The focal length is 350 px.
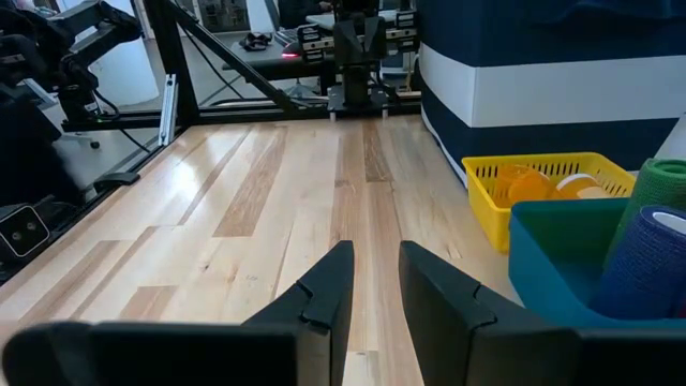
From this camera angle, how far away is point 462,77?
1.301ft

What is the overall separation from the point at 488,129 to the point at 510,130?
0.025 metres

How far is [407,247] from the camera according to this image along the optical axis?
0.100 meters

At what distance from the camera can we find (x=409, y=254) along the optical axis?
0.307 feet

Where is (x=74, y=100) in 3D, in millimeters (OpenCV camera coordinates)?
(-564, -198, 726)

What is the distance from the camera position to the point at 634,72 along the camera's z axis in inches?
13.58

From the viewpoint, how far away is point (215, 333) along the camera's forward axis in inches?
1.36

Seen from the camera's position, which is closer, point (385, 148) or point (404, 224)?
point (404, 224)

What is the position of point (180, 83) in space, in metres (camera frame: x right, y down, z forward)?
(-0.331, -0.227, 0.708)

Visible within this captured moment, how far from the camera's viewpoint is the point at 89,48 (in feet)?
2.382

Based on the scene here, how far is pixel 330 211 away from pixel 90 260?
10.33 inches

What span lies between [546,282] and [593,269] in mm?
117

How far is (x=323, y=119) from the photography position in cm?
72.8

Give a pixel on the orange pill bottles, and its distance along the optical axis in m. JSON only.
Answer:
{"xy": [531, 187], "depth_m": 0.376}

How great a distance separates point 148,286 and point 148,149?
39.2 centimetres

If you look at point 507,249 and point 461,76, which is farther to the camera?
point 461,76

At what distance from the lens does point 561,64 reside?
1.131 ft

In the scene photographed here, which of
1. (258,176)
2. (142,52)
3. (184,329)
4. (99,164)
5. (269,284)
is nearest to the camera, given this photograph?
(184,329)
